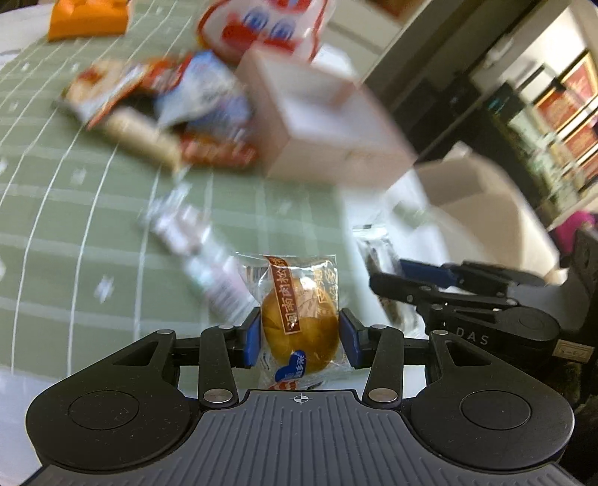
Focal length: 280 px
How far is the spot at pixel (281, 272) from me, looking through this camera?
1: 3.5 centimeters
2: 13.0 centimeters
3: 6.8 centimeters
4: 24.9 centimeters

2

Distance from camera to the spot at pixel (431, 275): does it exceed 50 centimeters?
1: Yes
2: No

2

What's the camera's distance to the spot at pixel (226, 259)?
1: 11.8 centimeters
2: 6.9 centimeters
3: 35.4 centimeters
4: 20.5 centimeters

4

